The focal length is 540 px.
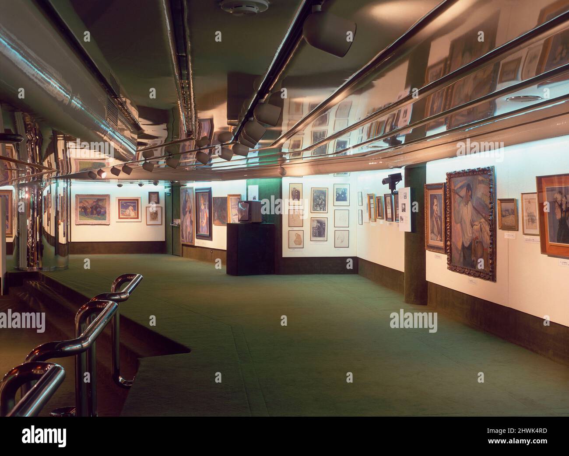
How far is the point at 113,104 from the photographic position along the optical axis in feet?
18.9

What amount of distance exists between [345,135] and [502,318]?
3.46 m

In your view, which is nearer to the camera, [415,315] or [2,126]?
[2,126]

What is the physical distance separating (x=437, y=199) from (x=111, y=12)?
24.1ft

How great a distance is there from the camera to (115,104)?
5.80 m

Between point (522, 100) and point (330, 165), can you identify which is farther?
point (330, 165)

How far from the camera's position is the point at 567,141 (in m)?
6.12

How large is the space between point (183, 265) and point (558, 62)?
14269mm

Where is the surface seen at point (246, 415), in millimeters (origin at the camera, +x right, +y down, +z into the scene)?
(-328, 1611, 4594)

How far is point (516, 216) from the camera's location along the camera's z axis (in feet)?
23.5

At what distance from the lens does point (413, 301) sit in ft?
32.9

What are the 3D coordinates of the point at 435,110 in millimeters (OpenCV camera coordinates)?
(1620, -1265, 5766)

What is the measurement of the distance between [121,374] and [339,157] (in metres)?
6.50

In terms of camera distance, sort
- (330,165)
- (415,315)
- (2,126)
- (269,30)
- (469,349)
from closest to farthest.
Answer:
(269,30) < (2,126) < (469,349) < (415,315) < (330,165)

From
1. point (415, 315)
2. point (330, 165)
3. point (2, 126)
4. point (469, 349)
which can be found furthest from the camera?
point (330, 165)

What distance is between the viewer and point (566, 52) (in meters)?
3.61

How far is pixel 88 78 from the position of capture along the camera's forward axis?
462 centimetres

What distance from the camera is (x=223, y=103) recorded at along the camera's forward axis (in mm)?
5621

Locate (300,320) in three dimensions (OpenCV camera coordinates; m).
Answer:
(0.27, 1.50, 8.73)

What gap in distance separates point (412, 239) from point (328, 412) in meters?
5.72

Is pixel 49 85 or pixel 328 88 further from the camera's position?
pixel 328 88

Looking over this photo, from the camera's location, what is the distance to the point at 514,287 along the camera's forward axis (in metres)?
7.27
